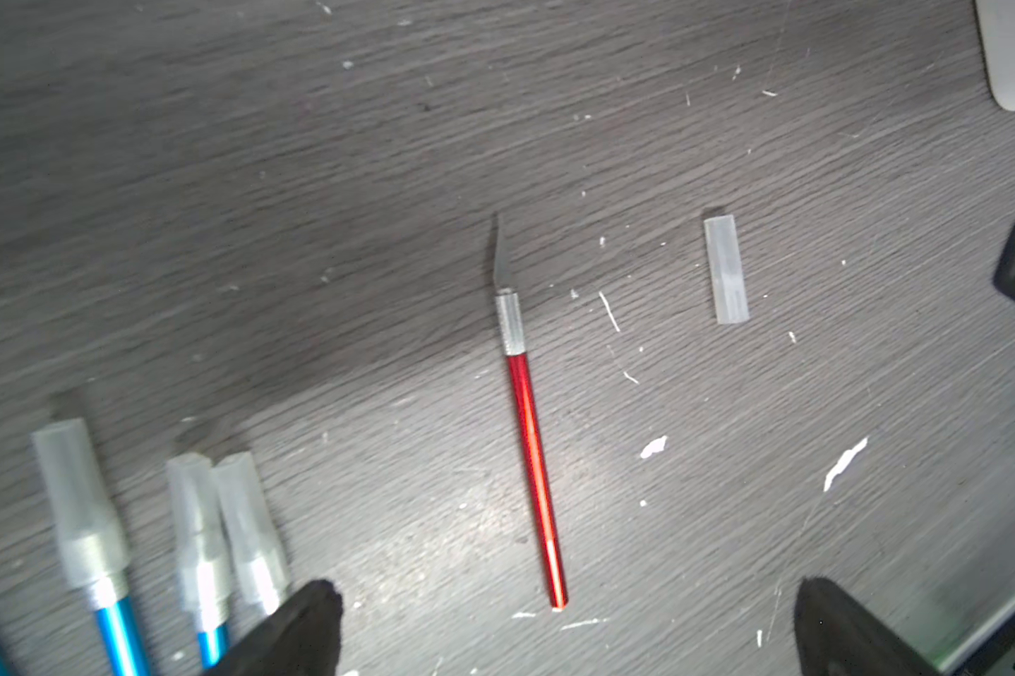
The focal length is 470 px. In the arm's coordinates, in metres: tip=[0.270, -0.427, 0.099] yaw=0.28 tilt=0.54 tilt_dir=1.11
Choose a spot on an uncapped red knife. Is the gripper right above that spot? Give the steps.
Uncapped red knife: at (533, 478)
Where the gripper would land: (474, 477)
Error right in the image ~ 0.021 m
Error up in the image ~ -0.002 m
Image right, in the arm's axes = (cos(yaw), sin(yaw)) = (cos(0.28), sin(0.28)) = (0.961, 0.276)
Image up, in the arm's axes = (-sin(yaw), cos(yaw)) = (-0.276, 0.961)
Move = error right * image right + error up * image up = 0.021 * (0.961, 0.276) + (-0.002) * (-0.276, 0.961) = (0.021, 0.004) m
Goal = tip + move = (0.270, -0.427) + (0.021, 0.004) = (0.291, -0.423) m
Length of the move = sqrt(0.021**2 + 0.004**2) = 0.021 m
Lined up (within 0.02 m)? 0.021 >= 0.02, so no
